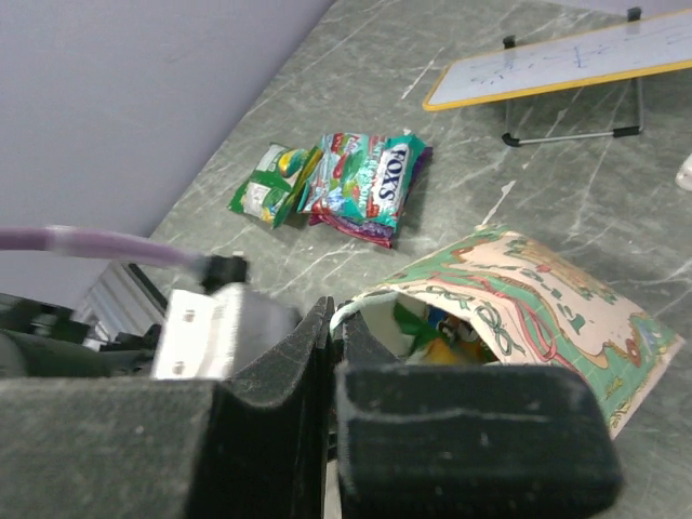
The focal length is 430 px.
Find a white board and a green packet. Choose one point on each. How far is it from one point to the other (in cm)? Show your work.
White board: at (654, 45), depth ≈ 41.8 cm
Green packet: at (267, 195), depth ≈ 62.8 cm
Gap across the image ≈ 44.3 cm
Depth gap = 62.8 - 41.8 = 21.0 cm
Total distance = √(gap across the image² + depth gap²) = √(44.3² + 21.0²) = 49.0 cm
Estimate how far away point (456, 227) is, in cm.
54.2
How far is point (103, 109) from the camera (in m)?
0.646
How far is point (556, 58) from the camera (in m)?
0.478
